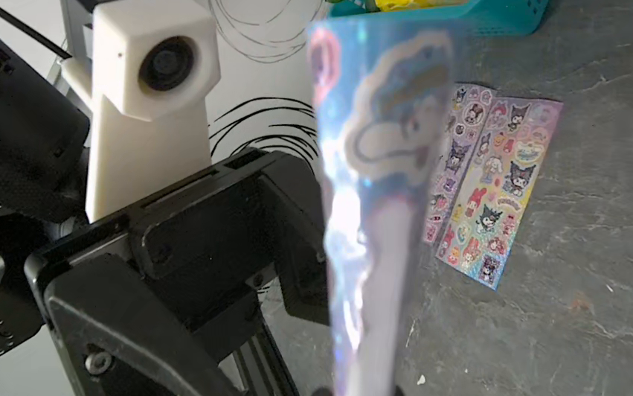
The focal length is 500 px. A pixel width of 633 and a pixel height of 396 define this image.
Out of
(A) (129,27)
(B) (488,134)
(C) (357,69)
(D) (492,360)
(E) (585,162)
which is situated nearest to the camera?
(C) (357,69)

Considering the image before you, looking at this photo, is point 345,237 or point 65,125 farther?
point 65,125

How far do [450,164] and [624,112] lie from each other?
7.55 inches

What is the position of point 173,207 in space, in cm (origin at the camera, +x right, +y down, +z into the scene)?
(-5.3, 0.2, 19.5)

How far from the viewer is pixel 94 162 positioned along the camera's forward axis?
0.605 feet

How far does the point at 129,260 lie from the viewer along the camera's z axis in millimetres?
191

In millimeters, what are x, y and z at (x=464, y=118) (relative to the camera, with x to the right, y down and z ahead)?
(166, -84, 539)

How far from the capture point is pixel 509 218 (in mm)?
448

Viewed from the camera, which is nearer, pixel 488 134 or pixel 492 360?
pixel 492 360

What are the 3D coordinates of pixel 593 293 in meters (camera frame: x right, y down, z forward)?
(0.206, 0.064, 0.365)

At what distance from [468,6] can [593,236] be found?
0.208 metres

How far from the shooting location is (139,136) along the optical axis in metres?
0.186

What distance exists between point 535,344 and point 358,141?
0.391 metres

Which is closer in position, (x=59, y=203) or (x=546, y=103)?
(x=59, y=203)

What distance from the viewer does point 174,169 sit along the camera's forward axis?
8.08 inches

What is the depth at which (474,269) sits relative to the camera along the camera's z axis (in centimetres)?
46.3

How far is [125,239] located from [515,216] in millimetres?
356

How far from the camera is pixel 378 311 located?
0.066m

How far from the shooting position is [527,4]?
455 millimetres

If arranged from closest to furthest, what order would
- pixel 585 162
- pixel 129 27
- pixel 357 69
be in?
1. pixel 357 69
2. pixel 129 27
3. pixel 585 162

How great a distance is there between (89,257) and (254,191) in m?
0.064

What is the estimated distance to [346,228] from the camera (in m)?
0.064

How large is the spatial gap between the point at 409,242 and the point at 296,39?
0.775m
